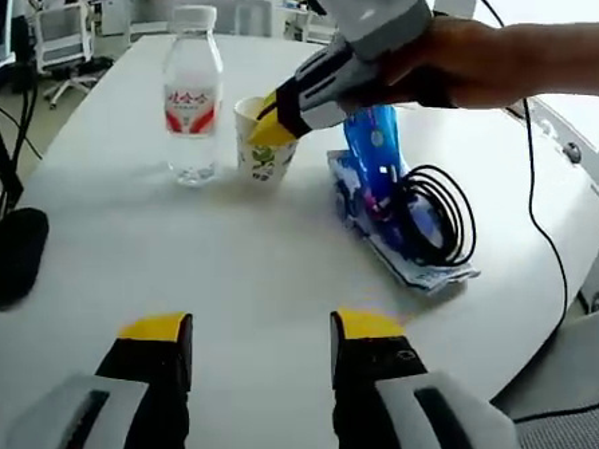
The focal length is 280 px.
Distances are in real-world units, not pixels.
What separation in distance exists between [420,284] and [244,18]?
1124mm

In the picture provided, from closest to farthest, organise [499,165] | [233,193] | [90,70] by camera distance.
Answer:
[233,193] < [499,165] < [90,70]

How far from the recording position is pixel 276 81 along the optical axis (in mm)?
550

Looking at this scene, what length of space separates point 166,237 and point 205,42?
171mm

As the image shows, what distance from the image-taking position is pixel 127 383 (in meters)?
0.056

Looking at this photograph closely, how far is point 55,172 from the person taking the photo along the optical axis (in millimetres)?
235

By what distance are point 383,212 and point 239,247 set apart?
143 millimetres

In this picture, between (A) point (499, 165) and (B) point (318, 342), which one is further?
(A) point (499, 165)

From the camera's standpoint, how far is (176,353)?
79 mm

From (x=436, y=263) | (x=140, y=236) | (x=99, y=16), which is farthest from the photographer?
(x=99, y=16)

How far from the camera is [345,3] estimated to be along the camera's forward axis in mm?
128

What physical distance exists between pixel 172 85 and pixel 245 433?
0.860ft

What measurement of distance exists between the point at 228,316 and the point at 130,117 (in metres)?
0.334

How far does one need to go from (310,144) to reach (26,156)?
6.592ft

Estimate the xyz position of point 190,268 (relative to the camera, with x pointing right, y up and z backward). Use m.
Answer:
(-0.085, -0.037, -0.211)

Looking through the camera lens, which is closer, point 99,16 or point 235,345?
point 235,345

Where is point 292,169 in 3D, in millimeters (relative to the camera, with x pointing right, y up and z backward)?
(-8, 65, -332)

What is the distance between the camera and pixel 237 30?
89.8 centimetres

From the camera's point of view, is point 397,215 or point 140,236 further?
point 397,215

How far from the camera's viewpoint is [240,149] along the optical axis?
268 millimetres

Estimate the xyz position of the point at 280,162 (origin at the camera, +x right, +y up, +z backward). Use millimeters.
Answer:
(-18, 61, -277)

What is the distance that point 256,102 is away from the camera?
27.1 cm

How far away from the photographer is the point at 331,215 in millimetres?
291
